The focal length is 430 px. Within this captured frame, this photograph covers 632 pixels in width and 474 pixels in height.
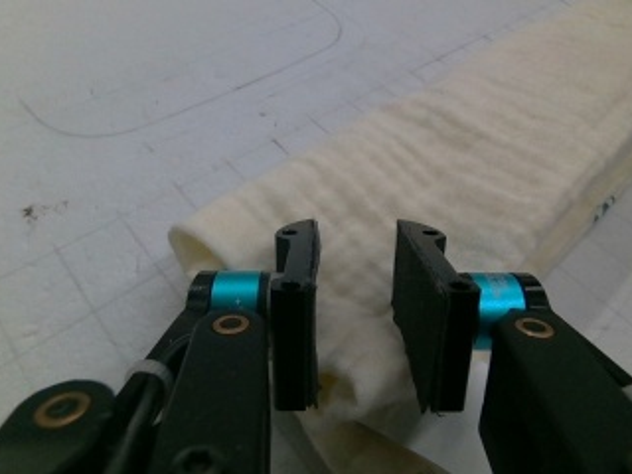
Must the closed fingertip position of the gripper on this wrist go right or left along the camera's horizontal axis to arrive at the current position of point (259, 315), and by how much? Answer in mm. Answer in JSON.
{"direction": "left", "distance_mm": 19}

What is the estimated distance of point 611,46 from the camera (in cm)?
18.7

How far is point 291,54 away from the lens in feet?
0.633

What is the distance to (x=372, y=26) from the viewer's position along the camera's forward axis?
0.706ft

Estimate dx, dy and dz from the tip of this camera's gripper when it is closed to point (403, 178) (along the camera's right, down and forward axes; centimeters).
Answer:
(1.7, -2.5, 1.5)

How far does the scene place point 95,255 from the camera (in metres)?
0.123

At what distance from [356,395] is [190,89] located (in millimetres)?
138

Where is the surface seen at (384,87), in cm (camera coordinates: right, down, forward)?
(3.0, -6.5, 18.6)

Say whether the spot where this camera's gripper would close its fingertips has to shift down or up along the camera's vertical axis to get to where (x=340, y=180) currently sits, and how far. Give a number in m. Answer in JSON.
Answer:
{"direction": "up", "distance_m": 0.024}

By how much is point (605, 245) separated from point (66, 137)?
19.1 centimetres

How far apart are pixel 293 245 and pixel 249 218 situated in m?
0.026

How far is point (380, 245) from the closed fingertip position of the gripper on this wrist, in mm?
10

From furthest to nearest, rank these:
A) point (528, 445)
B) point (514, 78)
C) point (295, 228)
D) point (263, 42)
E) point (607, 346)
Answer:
point (263, 42) → point (514, 78) → point (607, 346) → point (295, 228) → point (528, 445)

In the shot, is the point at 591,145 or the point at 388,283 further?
the point at 591,145

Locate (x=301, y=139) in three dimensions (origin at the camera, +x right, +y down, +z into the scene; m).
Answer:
(-0.006, -0.037, 0.161)

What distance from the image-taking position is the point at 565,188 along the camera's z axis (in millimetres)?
126

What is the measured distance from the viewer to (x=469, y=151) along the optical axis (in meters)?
0.139

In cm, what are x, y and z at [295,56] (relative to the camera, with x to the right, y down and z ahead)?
(-0.9, -8.1, 19.2)

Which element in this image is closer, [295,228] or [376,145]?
[295,228]

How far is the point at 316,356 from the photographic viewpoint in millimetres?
83

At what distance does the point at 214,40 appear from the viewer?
0.193 m

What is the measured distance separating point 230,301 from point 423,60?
0.556 ft

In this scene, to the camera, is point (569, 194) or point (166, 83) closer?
point (569, 194)

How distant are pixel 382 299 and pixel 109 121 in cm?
12.1

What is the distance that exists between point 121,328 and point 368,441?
6.9cm

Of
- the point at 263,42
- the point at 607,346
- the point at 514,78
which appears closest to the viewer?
the point at 607,346

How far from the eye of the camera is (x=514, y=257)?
0.108 m
